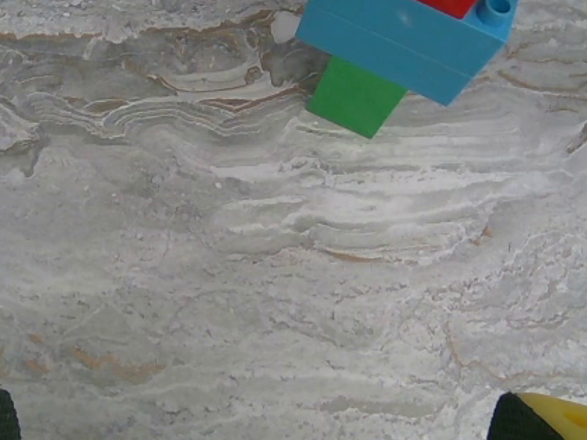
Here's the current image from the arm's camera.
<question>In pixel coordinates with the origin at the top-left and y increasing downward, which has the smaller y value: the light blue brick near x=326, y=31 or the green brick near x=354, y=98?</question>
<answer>the light blue brick</answer>
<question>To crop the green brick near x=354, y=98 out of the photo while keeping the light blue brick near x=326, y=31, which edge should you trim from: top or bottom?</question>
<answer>bottom</answer>
